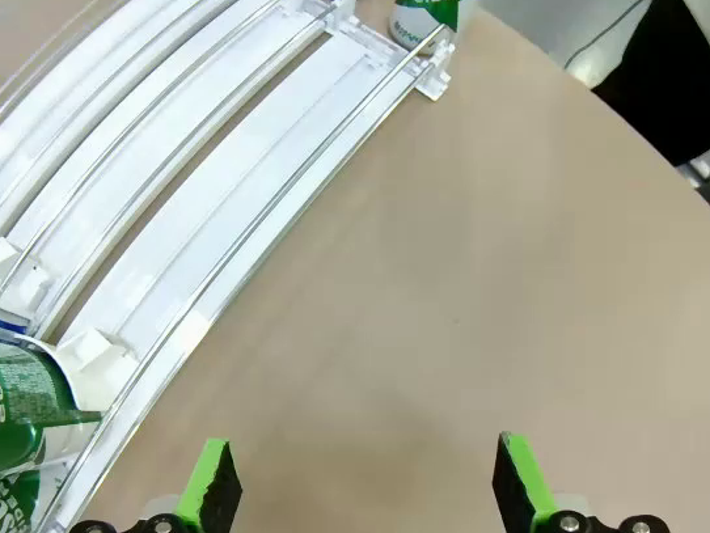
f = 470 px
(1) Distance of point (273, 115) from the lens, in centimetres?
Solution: approx. 28.0 centimetres
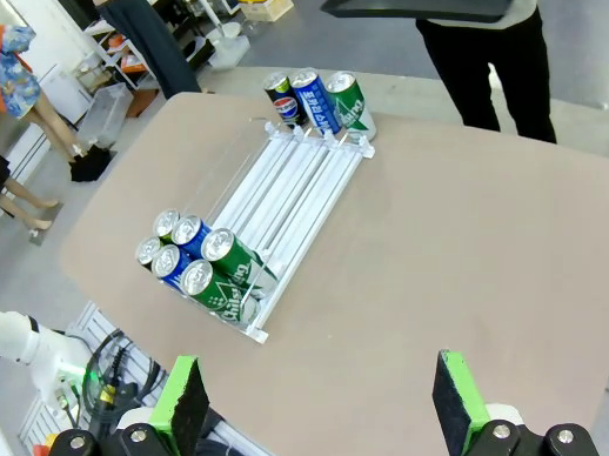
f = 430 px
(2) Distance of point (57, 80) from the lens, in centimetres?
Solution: approx. 351.3 centimetres
